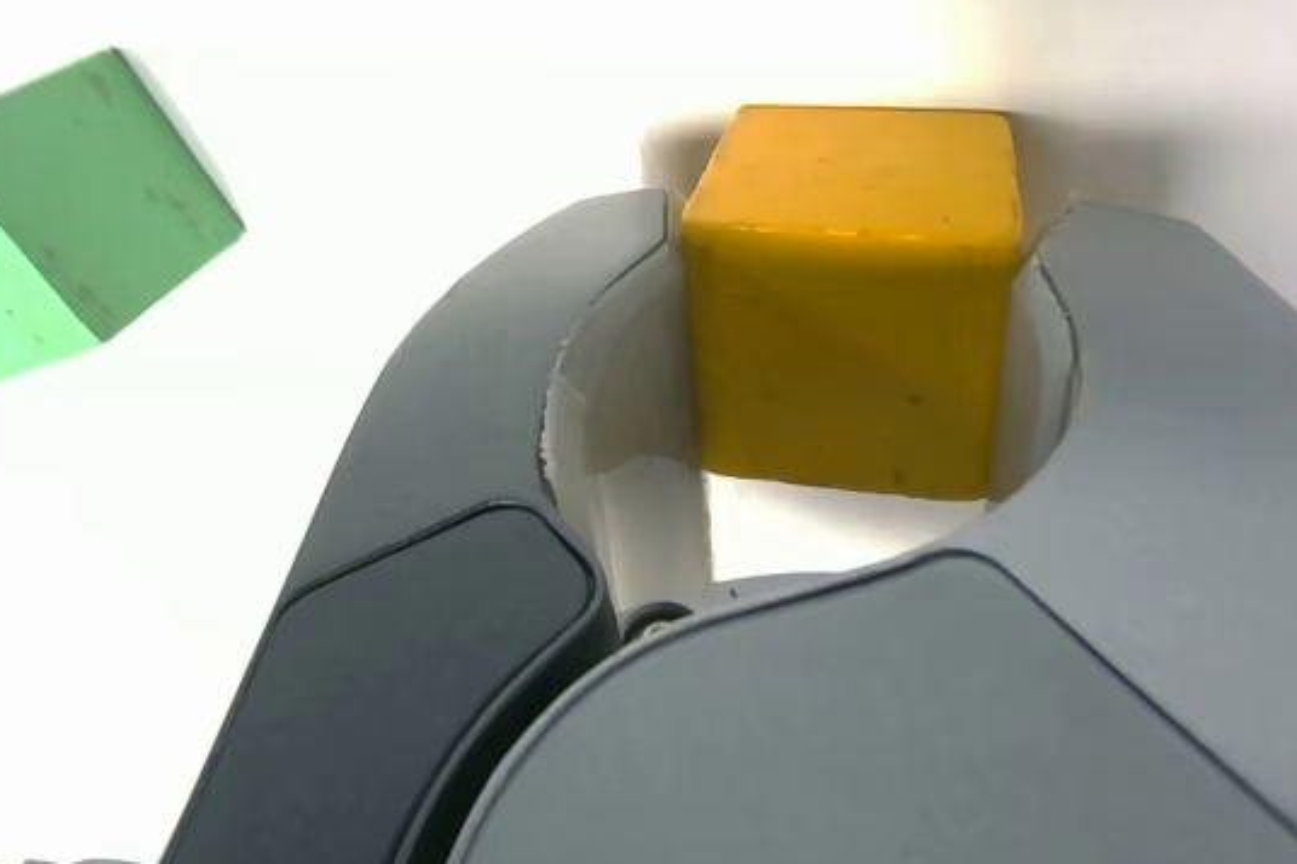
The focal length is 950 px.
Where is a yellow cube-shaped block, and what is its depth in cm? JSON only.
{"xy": [850, 298], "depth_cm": 10.9}
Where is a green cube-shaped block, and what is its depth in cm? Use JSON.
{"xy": [68, 216], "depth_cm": 15.1}
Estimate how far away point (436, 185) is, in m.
0.167
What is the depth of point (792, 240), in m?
0.108
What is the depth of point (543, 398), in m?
0.085
